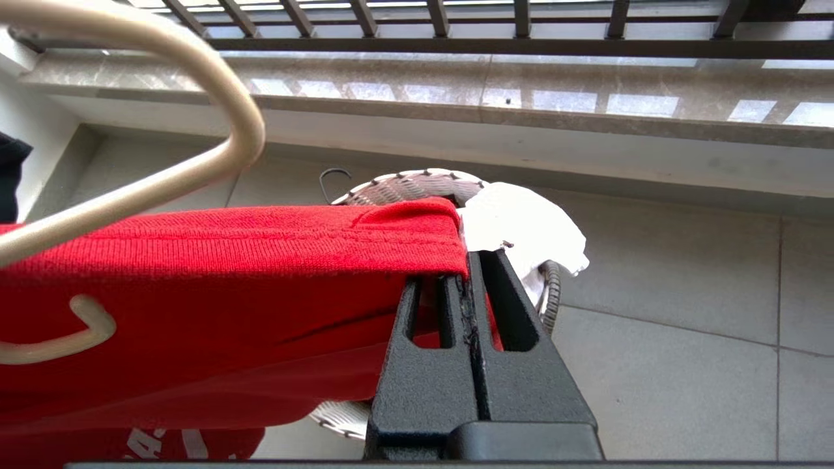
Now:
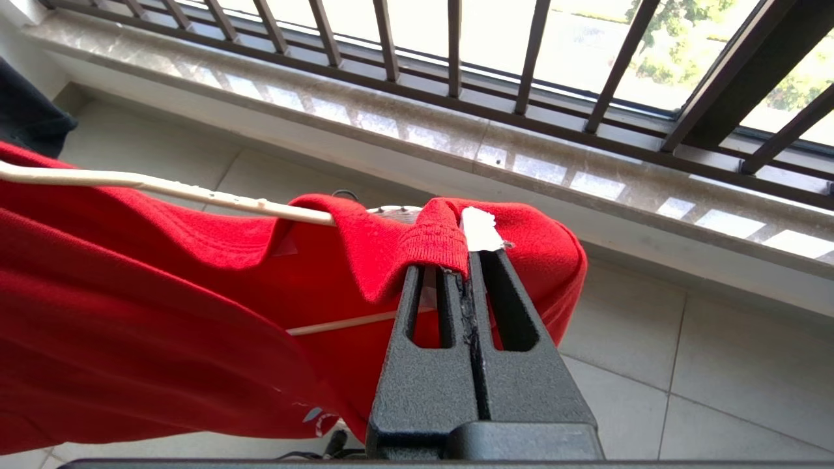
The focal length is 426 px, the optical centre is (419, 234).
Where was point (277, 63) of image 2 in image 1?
[252, 49]
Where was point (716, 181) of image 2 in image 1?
[802, 61]
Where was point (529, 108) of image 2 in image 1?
[533, 27]
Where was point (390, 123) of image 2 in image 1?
[379, 86]
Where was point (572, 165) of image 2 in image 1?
[600, 85]
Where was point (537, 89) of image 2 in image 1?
[538, 4]
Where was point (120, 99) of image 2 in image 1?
[127, 130]
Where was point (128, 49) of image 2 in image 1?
[111, 73]
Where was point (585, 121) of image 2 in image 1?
[606, 26]
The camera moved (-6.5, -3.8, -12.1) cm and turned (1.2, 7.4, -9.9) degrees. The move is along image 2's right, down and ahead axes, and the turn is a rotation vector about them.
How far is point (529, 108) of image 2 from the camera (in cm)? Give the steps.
In image 1: (533, 27)
Lens distortion: small
Corrected for the turn = (533, 27) rotated by (-1.2, -7.4, 9.9) degrees = (507, 61)
Disparity in y = 61 - 108 = -47 px
Pixels from centre = 61 - 234 = -173 px
Depth = (focal length * move down - pixels from centre * move ahead) / disparity = (426 * (-3.8) - (-173) * (-12.1)) / (-47) = (-1618.8 - 2093.3) / (-47) = -3712.1 / (-47) = 79.0 cm
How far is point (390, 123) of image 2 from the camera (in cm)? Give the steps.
In image 1: (379, 86)
Lens distortion: small
Corrected for the turn = (379, 86) rotated by (-1.2, -7.4, 9.9) degrees = (349, 84)
Disparity in x = 349 - 390 = -41 px
Pixels from centre = 349 - 419 = -70 px
Depth = (focal length * move right - pixels from centre * move ahead) / disparity = (426 * (-6.5) - (-70) * (-12.1)) / (-41) = (-2769 - 847) / (-41) = -3616 / (-41) = 88.2 cm
